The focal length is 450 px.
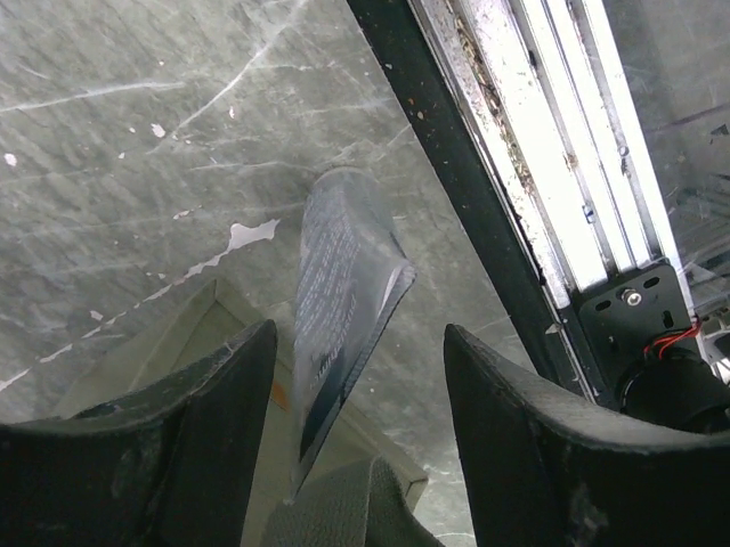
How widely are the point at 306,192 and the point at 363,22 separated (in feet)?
0.340

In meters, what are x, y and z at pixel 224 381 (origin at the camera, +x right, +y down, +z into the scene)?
(-0.032, 0.024, 0.103)

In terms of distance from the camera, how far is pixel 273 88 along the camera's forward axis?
261 mm

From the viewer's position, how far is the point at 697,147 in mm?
281

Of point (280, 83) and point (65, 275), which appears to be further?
point (65, 275)

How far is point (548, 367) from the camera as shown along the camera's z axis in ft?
1.159

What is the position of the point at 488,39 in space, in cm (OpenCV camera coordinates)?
(7.2, -13.7, 25.5)

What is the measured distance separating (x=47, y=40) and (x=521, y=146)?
28.3cm

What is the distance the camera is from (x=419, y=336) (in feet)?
1.082

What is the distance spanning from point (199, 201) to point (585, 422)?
0.873 ft

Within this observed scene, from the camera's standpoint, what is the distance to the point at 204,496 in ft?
0.303

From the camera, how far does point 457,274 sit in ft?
1.021

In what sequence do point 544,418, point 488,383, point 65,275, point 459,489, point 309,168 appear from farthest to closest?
point 459,489 > point 65,275 > point 309,168 > point 488,383 > point 544,418

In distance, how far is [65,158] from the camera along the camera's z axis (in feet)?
0.896

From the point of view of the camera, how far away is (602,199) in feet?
0.961

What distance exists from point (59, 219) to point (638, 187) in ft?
1.241

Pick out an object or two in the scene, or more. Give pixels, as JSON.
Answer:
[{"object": "clear bottle", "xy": [343, 262]}]

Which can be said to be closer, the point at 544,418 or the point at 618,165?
the point at 544,418
